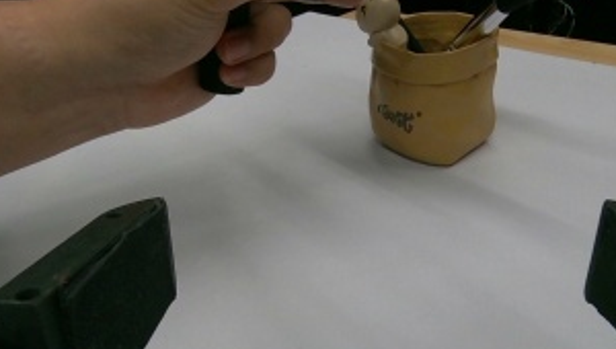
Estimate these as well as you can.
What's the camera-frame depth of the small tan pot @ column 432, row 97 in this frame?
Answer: Approximately 26.1 centimetres.
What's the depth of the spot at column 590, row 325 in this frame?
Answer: Approximately 17.4 centimetres.
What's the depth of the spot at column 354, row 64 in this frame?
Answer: Approximately 46.0 centimetres.
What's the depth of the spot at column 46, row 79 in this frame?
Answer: Approximately 20.8 centimetres.
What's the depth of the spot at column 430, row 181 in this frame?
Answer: Approximately 27.7 centimetres.
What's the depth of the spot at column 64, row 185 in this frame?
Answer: Approximately 35.8 centimetres.
